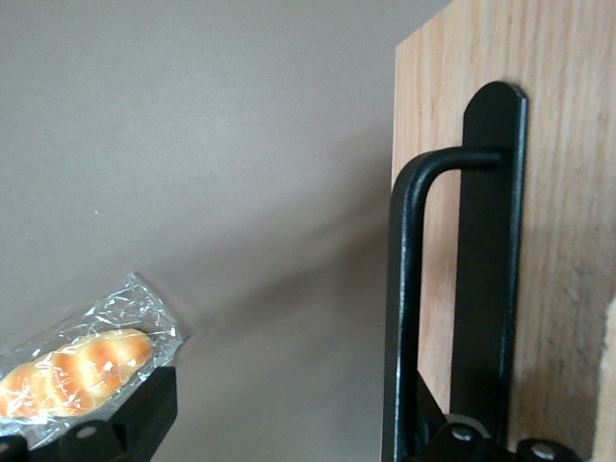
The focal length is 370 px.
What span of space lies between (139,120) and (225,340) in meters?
0.214

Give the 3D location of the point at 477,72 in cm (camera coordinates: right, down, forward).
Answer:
(5.9, -5.8, 13.2)

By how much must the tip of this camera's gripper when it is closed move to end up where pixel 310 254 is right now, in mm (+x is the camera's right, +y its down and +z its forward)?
(12, -34, 203)

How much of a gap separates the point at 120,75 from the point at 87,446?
29.9cm

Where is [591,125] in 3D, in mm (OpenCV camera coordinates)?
(72, -28, 95)

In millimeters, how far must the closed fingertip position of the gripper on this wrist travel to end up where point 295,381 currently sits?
239

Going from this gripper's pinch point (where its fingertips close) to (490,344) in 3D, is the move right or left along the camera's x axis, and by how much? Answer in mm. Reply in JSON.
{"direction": "right", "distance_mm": 73}

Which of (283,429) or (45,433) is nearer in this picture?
(45,433)

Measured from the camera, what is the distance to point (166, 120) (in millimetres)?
320

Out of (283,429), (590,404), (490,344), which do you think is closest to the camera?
(590,404)

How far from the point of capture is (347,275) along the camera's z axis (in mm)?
378

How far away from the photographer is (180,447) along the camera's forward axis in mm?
359

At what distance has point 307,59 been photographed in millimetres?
338

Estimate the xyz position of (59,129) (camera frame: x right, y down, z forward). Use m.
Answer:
(-0.207, -0.088, 0.305)

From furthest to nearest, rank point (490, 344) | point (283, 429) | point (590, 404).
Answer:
point (283, 429) > point (490, 344) > point (590, 404)

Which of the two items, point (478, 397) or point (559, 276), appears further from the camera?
point (478, 397)

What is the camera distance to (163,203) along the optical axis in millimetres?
330

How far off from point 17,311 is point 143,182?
0.153 m

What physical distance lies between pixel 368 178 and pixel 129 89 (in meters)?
0.225

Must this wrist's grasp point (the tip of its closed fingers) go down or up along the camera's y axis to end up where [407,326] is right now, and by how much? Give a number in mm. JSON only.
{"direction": "up", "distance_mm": 25}

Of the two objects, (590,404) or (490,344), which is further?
(490,344)

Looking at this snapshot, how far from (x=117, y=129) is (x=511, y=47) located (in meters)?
0.301

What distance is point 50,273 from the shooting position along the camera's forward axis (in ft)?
1.045

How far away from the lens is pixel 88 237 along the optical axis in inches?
12.63

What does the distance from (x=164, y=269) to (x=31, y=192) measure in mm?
123

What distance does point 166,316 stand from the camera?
1.102ft

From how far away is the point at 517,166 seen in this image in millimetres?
114
